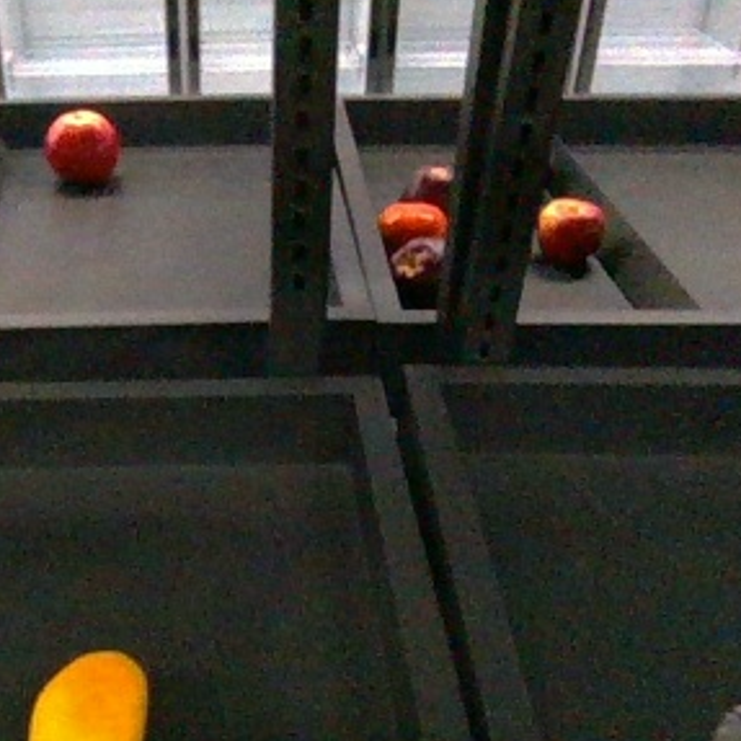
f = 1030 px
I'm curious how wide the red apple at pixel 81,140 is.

About 0.10 m.

